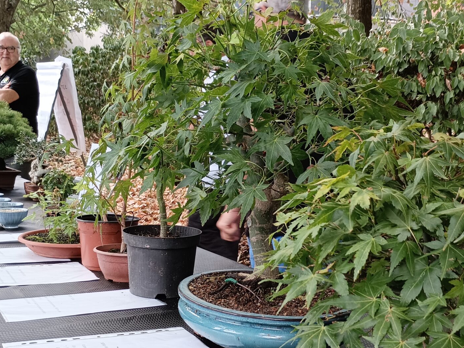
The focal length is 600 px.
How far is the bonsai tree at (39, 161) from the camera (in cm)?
332.0
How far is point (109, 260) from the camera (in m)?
1.842
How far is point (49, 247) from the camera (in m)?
2.160
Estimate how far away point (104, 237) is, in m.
1.978
